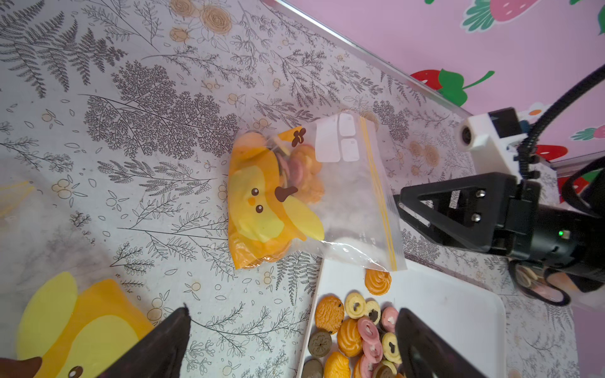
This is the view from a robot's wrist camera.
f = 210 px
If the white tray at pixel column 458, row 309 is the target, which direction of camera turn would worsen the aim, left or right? left
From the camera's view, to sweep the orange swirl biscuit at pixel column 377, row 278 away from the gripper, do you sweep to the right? yes
